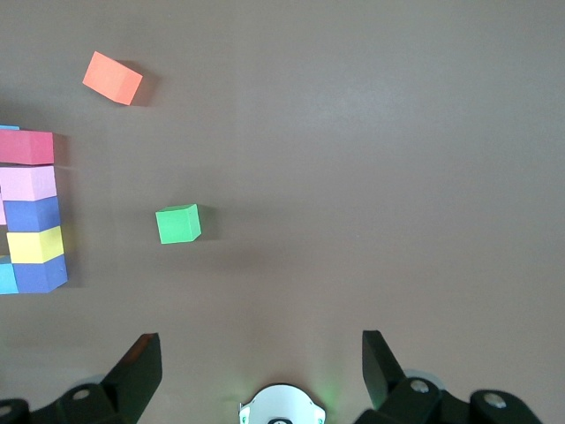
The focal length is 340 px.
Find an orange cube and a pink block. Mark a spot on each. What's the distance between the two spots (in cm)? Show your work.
Orange cube: at (110, 79), depth ≈ 57.5 cm
Pink block: at (20, 183), depth ≈ 61.0 cm
Offset in the image plane ≈ 25.1 cm
Depth offset = 61.0 − 57.5 = 3.5 cm
Distance = √(offset in the image plane² + depth offset²) = √(25.1² + 3.5²) = 25.3 cm
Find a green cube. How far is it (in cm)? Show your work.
Pixel: (177, 221)
Opposite edges: (158, 227), (199, 221)
Apparent span = √((199 − 158)² + (227 − 221)²) = 41 px
Actual span ≈ 7.6 cm
Depth = focal length × actual span / apparent span = 340 × 7.6 / 41 = 63.0 cm
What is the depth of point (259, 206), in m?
0.670
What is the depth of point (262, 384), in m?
0.749
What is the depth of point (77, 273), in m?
0.711
